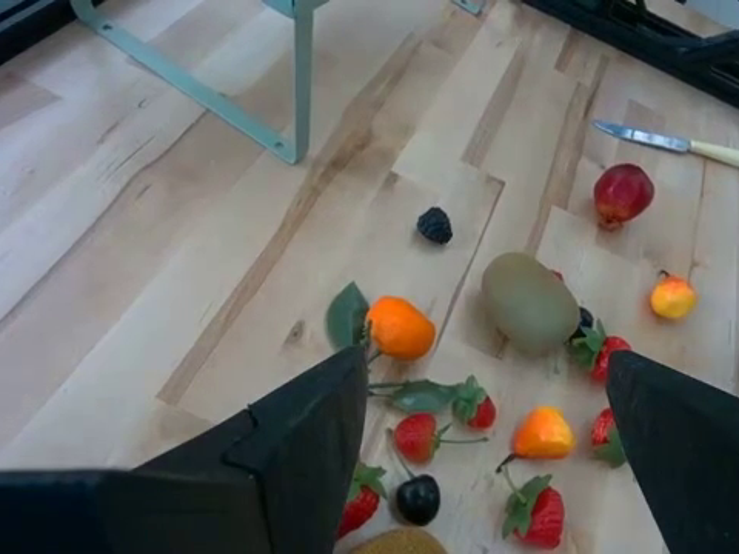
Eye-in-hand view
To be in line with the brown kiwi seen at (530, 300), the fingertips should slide 4.3 cm to the right.
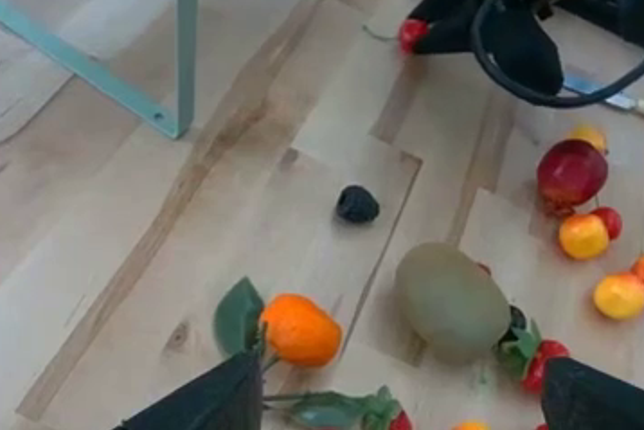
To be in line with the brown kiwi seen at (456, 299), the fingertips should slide 4.6 cm to the right.
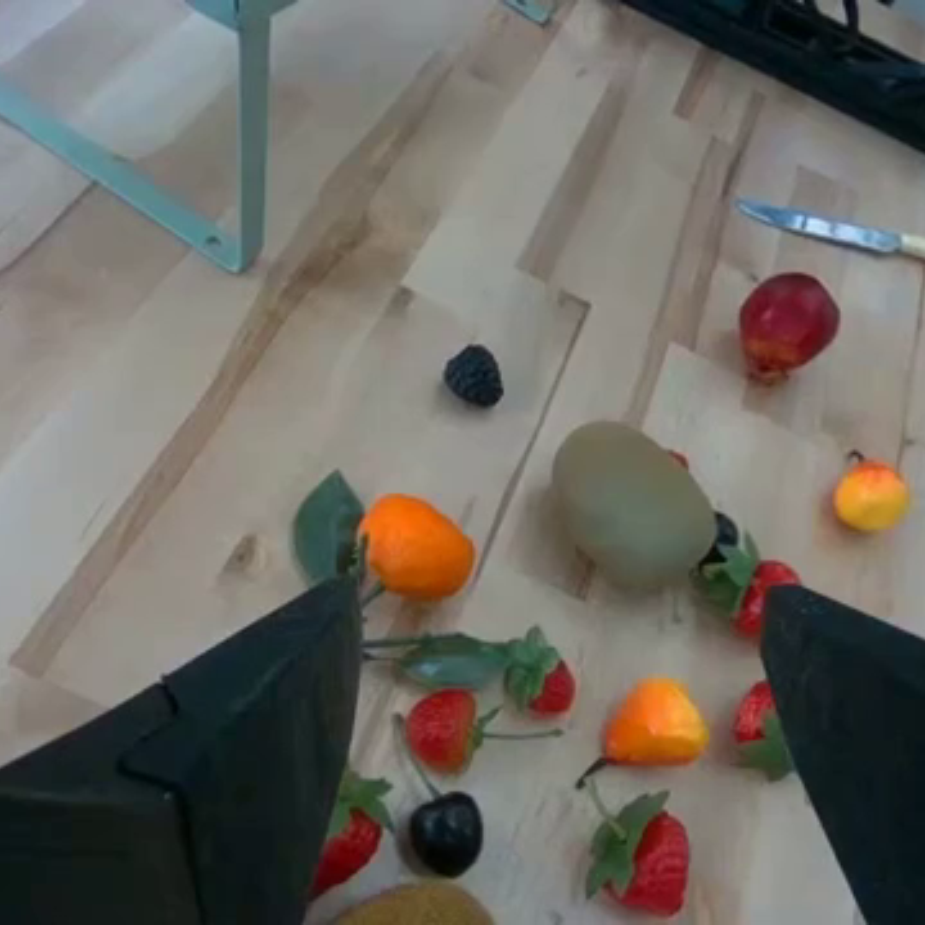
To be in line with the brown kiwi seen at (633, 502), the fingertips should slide 4.3 cm to the right.
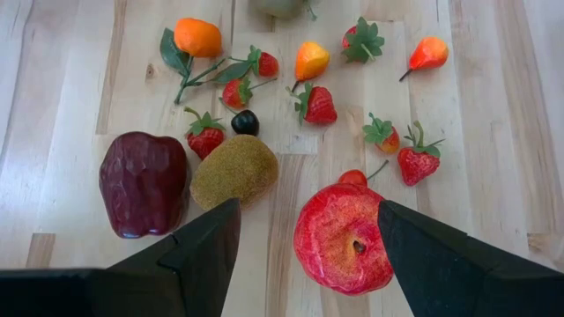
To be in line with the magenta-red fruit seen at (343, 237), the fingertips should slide 2.8 cm to the right.
